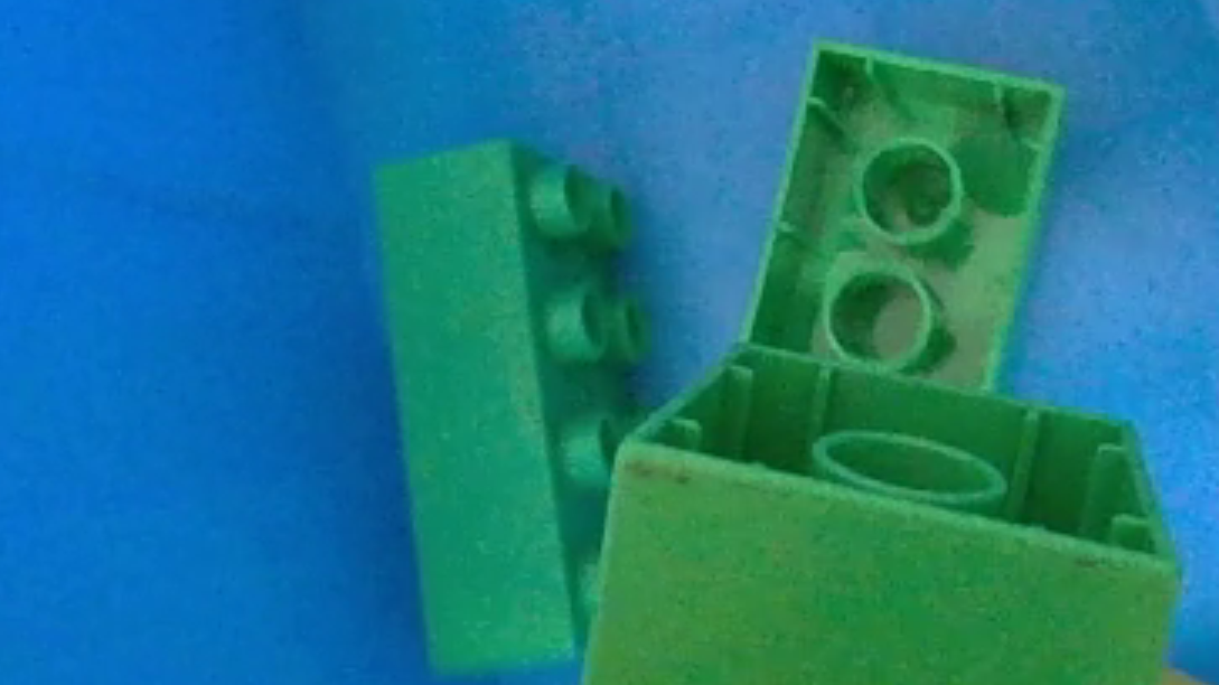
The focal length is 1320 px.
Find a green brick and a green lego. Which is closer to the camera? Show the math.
Green brick: at (915, 172), depth ~ 16.7 cm
Green lego: at (888, 606), depth ~ 7.0 cm
Comparison: 7.0 < 16.7
Answer: green lego
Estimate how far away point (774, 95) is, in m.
0.19
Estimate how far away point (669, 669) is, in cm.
7.2
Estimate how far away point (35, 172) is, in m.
0.14
